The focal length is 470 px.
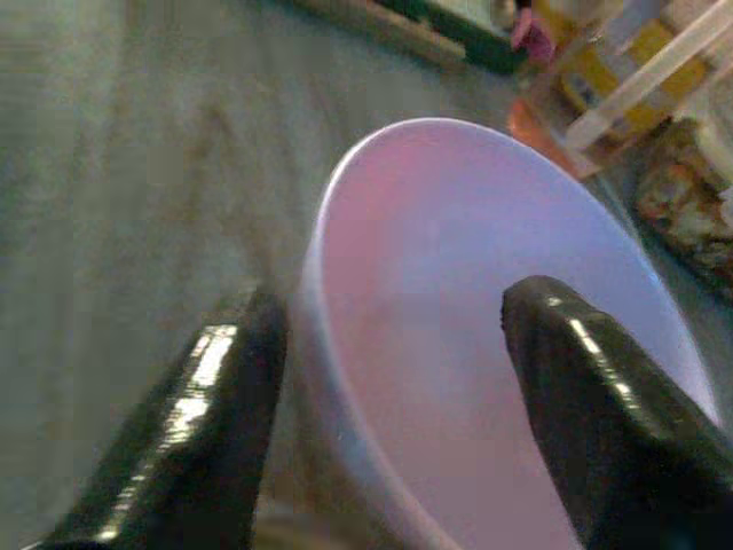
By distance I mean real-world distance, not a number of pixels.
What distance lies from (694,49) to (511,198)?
0.505 ft

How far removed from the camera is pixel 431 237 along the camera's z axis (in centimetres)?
16.4

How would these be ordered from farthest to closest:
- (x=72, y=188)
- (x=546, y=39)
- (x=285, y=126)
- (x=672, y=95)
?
1. (x=546, y=39)
2. (x=672, y=95)
3. (x=285, y=126)
4. (x=72, y=188)

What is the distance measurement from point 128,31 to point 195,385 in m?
0.17

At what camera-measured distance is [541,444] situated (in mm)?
86

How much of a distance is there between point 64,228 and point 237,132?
7.2 cm

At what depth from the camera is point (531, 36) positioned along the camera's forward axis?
1.024 ft

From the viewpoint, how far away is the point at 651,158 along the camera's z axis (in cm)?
32.2

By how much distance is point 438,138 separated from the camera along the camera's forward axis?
5.31 inches

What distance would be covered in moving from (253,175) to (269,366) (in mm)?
105

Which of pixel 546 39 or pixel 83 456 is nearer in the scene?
pixel 83 456

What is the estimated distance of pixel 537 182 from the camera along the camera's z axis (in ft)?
0.54

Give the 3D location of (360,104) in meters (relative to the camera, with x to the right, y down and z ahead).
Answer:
(-0.003, -0.079, 0.222)

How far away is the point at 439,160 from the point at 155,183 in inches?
3.64

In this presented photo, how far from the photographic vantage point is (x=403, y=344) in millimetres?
161

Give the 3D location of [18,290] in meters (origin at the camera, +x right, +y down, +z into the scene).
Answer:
(-0.090, 0.005, 0.120)

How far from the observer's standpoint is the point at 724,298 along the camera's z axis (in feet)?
1.04

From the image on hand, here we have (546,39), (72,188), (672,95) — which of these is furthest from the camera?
(546,39)

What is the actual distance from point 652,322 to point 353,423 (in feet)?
0.43

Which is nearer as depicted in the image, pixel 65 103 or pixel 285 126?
pixel 65 103

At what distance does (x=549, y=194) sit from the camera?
16.8cm

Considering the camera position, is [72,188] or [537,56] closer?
[72,188]

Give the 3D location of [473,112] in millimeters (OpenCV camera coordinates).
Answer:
(63, -92, 270)
